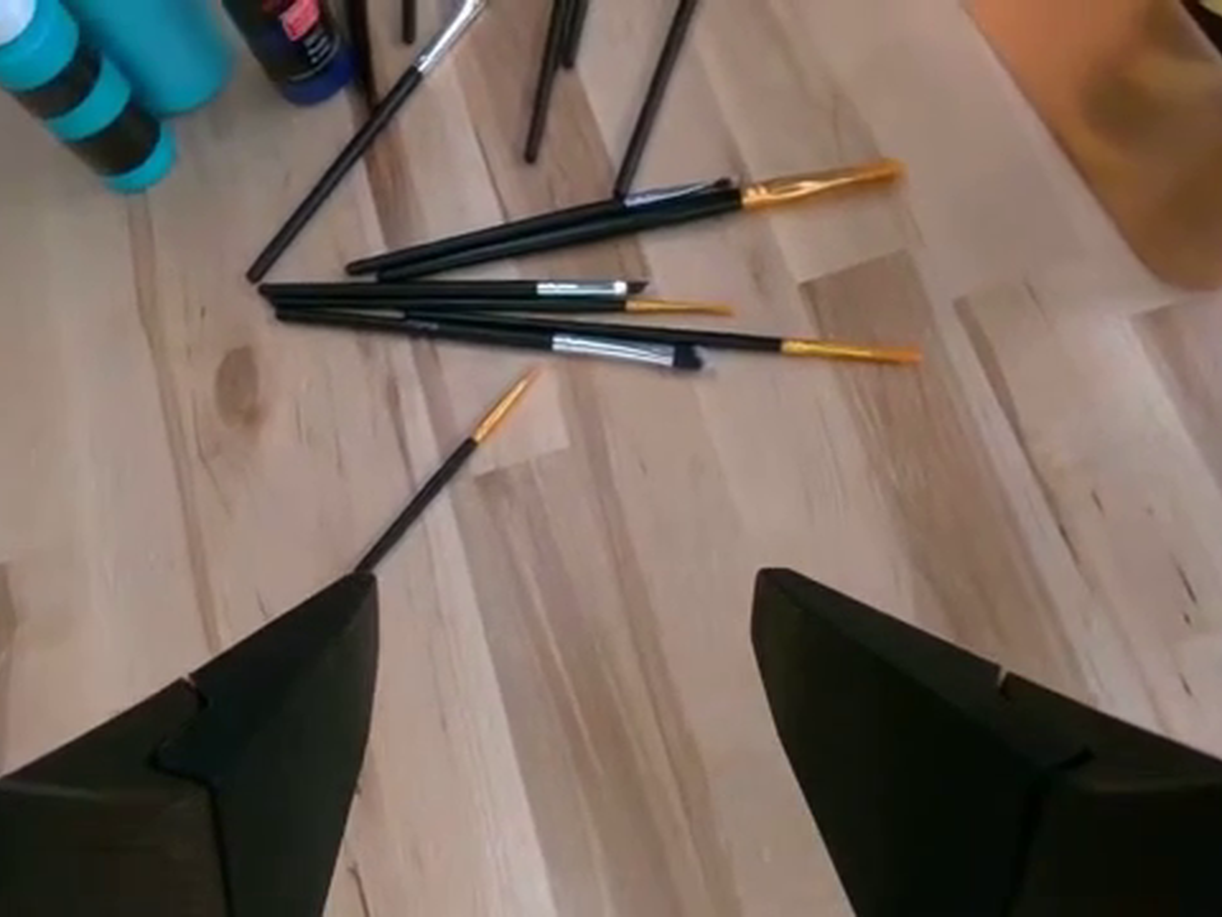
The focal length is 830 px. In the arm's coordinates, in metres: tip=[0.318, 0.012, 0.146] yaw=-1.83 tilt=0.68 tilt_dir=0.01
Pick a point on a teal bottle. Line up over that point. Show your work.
Teal bottle: pixel (156, 36)
Where the gripper would land: (644, 662)
Gap right in the image ≈ -0.155 m
Gap up in the image ≈ 0.211 m
Image right, in the arm's axes = (cos(yaw), sin(yaw)) = (cos(-1.83), sin(-1.83)) = (-0.256, -0.967)
Image up, in the arm's axes = (-sin(yaw), cos(yaw)) = (0.967, -0.256)
Move = gap right × image right + gap up × image up = -0.155 × (-0.256, -0.967) + 0.211 × (0.967, -0.256) = (0.244, 0.096) m
Goal = tip + move = (0.318, 0.012) + (0.244, 0.096) = (0.562, 0.108) m
Length of the move = √(0.244² + 0.096²) = 0.262 m
Lined up to begin with (within 0.02 m)? 0.262 ≥ 0.02, so no
